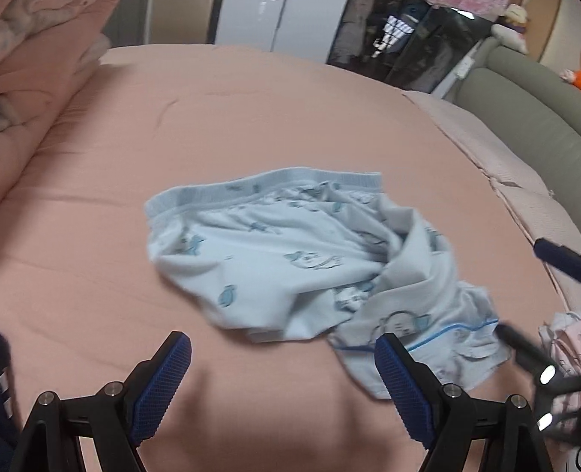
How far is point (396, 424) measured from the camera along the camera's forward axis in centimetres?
15.5

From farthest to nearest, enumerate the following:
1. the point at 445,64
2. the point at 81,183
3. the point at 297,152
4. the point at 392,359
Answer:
the point at 445,64, the point at 297,152, the point at 81,183, the point at 392,359

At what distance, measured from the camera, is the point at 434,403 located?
0.062 meters

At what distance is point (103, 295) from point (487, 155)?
94.8cm

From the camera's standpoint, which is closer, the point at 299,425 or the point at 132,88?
the point at 299,425

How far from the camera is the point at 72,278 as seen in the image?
0.165m

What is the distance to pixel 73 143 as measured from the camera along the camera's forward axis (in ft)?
0.920

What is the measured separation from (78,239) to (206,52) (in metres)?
0.865

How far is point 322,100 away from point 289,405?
599mm

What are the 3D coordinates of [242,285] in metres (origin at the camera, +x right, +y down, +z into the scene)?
(-0.029, 0.030, 0.156)

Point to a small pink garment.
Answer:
(573, 342)

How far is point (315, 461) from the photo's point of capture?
5.04 inches

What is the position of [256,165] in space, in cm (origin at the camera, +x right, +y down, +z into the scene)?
(-4.2, -8.7, 31.6)

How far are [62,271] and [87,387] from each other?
0.346 ft

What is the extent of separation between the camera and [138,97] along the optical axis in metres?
0.409

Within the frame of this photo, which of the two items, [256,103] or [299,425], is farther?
[256,103]

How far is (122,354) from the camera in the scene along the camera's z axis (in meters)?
0.144

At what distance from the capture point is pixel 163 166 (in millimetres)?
280
